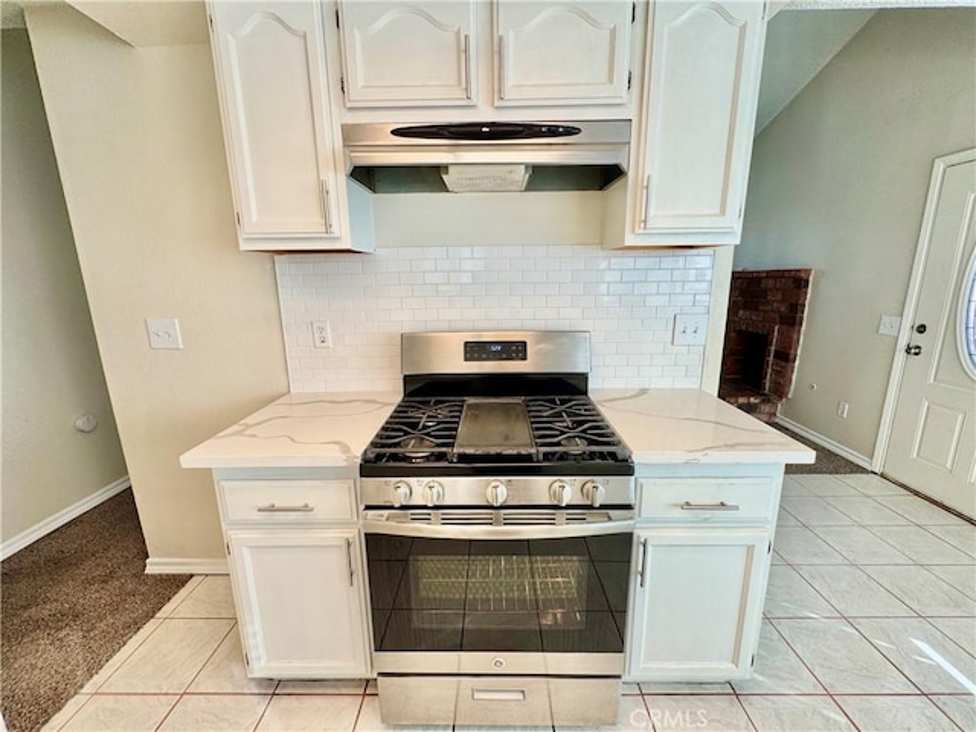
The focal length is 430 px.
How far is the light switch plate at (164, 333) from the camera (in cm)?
182.7
